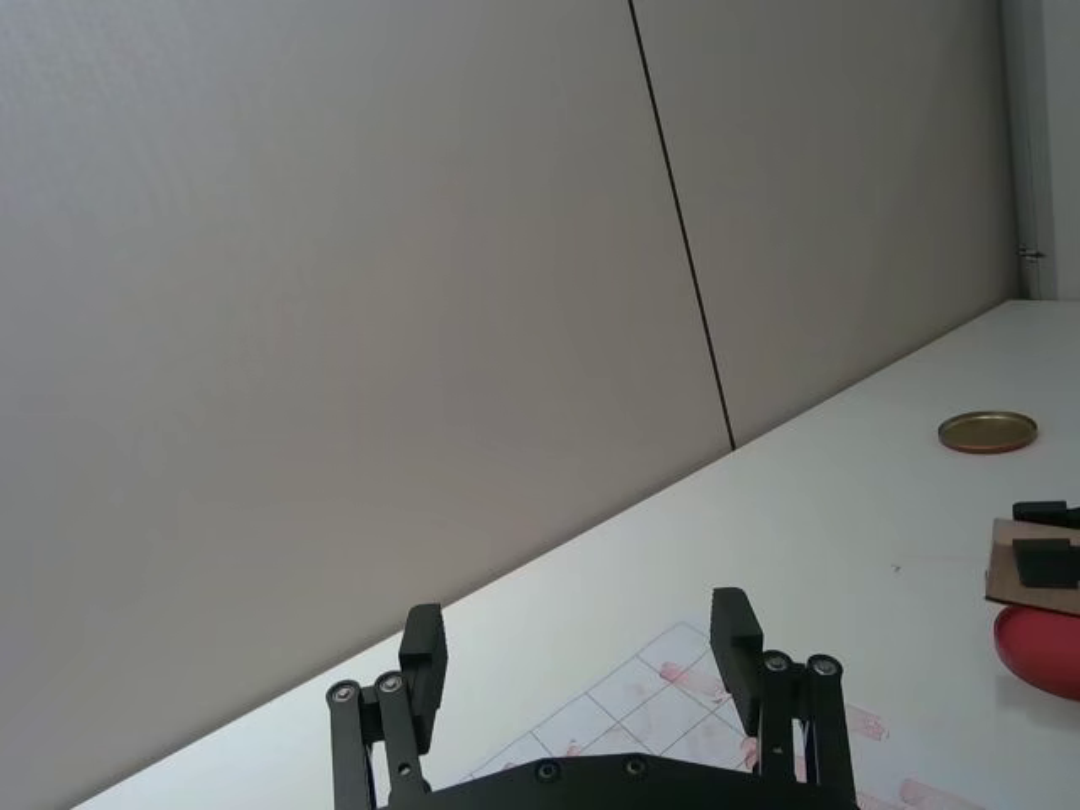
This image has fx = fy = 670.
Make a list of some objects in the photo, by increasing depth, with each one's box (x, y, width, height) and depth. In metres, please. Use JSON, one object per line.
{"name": "red bowl", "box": [994, 606, 86, 94], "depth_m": 0.306}
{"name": "gold jar lid", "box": [938, 410, 100, 44], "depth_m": 0.511}

